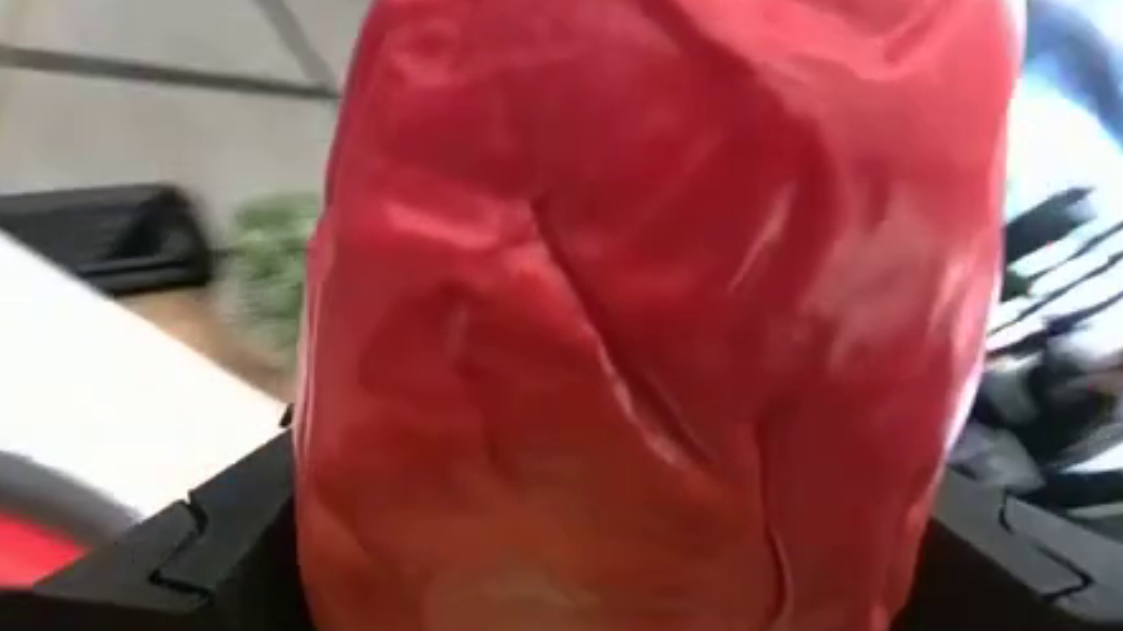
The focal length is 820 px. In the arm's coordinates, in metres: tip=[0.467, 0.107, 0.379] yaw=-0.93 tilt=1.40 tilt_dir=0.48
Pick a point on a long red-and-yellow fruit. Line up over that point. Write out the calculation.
Long red-and-yellow fruit: at (645, 272)
Where the gripper would land: below the image
Error right in the image ≈ -0.029 m
Error up in the image ≈ -0.030 m, after correcting for the viewing angle (in raw pixels, the point is above the landing spot)
Image right, in the arm's axes = (cos(yaw), sin(yaw)) = (cos(-0.93), sin(-0.93)) = (0.598, -0.802)
Image up, in the arm's axes = (-sin(yaw), cos(yaw)) = (0.802, 0.598)
Move = error right × image right + error up × image up = -0.029 × (0.598, -0.802) + (-0.030) × (0.802, 0.598) = (-0.041, 0.005) m
Target = tip + move = (0.467, 0.107) + (-0.041, 0.005) = (0.426, 0.112) m
Distance to move = √((-0.041)² + 0.005²) = 0.041 m
Lined up to begin with (within 0.02 m)? 0.041 ≥ 0.02, so no
